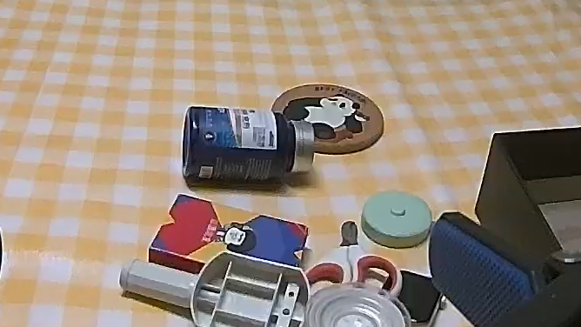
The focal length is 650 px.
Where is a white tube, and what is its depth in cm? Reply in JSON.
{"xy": [156, 284], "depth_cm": 35.4}
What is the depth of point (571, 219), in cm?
42.3
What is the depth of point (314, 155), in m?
0.51
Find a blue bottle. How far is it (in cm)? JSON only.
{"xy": [243, 147], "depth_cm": 45.2}
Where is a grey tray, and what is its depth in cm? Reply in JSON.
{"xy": [252, 303], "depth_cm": 34.0}
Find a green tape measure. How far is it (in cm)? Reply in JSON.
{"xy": [397, 219], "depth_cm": 42.7}
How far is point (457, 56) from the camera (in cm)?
65.2
